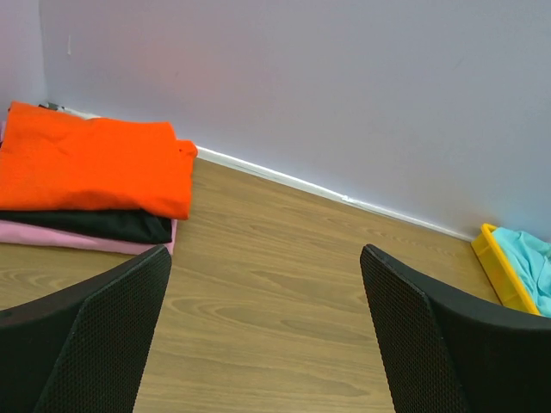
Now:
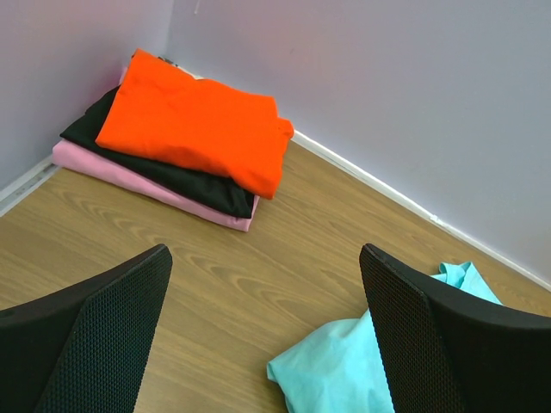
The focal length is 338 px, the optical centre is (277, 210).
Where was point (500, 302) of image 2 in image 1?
[413, 256]
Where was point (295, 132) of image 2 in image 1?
[199, 149]
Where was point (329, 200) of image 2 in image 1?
[245, 205]
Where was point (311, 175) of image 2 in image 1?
[224, 187]
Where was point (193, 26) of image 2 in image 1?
[70, 66]
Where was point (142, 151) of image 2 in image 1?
[43, 203]
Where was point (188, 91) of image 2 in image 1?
[79, 134]
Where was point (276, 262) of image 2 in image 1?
[207, 276]
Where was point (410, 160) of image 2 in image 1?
[310, 152]
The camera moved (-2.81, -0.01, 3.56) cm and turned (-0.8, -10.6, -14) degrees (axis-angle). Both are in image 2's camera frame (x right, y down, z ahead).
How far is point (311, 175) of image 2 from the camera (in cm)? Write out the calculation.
Same point in image 1: (224, 187)
Lens distortion: small
With the camera's turn undone = (224, 187) rotated by (0.8, 10.6, 14) degrees = (294, 178)
Shift in x = 294 - 311 = -17 px
Pixels from centre = 294 - 277 = 17 px
Depth = (focal length * move right - pixels from centre * move ahead) / shift = (338 * (-2.81) - 17 * 3.56) / (-17) = (-949.78 - 60.52) / (-17) = -1010.3 / (-17) = 59.4 cm
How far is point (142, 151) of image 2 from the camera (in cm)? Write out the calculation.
Same point in image 1: (43, 203)
Lens distortion: small
With the camera's turn undone = (43, 203) rotated by (0.8, 10.6, 14) degrees = (133, 155)
Shift in x = 133 - 142 = -9 px, too small to triangulate
Depth by eye ≈ 39.7 cm
